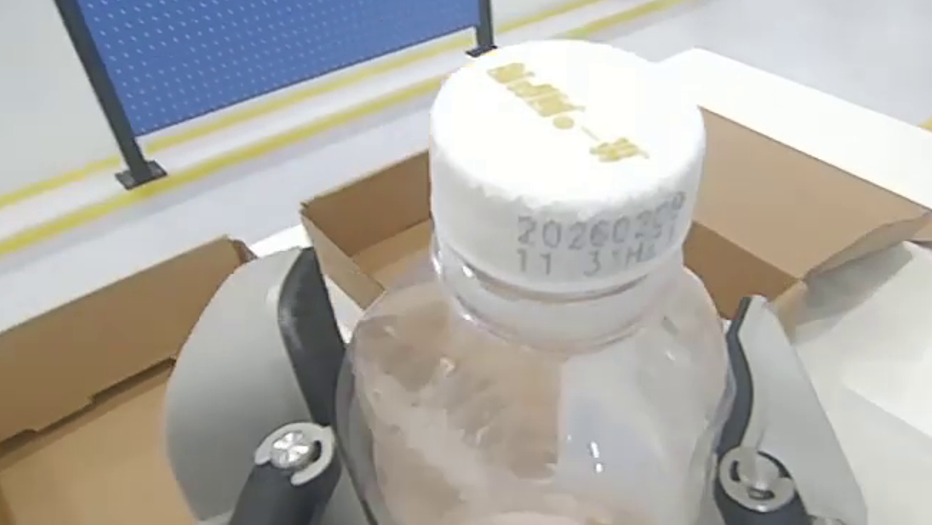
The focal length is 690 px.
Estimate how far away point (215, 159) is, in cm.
231.4
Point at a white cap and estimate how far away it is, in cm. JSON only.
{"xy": [565, 155], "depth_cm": 7.8}
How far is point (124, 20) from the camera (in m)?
2.067
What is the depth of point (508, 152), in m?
0.078
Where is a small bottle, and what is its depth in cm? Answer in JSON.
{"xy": [534, 392], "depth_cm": 9.2}
